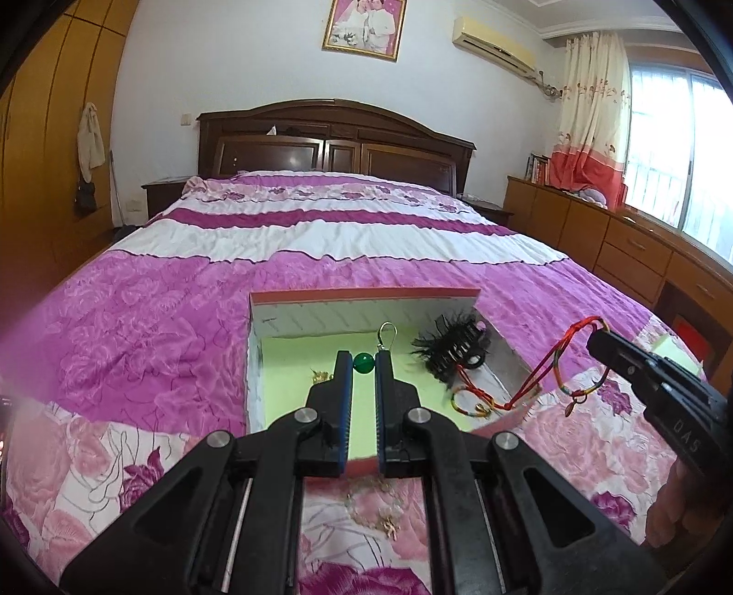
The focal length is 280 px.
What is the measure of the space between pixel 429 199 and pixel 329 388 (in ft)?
5.020

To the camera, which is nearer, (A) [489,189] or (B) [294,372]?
(B) [294,372]

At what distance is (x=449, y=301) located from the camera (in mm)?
329

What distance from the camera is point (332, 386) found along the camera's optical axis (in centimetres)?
9.2

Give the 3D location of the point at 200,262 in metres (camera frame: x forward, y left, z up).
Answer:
(0.480, 0.323, 0.067)

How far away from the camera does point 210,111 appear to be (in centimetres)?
141.4

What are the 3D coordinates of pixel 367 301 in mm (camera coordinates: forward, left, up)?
(301, -1, -4)

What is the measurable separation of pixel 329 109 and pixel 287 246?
155.3cm

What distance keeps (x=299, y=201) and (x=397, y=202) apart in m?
0.449

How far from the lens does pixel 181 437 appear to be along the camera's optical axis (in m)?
0.181

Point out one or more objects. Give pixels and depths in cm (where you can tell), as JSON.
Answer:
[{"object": "gold chain", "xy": [321, 376]}, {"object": "green bead earring", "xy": [363, 364]}, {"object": "pink flowered bedspread", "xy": [160, 320], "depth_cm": 29.4}, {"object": "open jewelry box", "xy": [366, 296], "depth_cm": 29.7}, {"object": "bracelet", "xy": [543, 372]}, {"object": "black feathery hair clip", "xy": [451, 350], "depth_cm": 30.4}]

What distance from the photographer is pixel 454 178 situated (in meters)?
1.911

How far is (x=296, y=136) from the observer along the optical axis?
163.4cm

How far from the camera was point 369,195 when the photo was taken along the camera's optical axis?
4.067ft

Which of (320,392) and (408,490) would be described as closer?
(320,392)

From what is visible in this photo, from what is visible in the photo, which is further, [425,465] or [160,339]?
[160,339]

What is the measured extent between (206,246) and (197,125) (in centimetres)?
160.2

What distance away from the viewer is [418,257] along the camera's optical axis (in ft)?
2.138
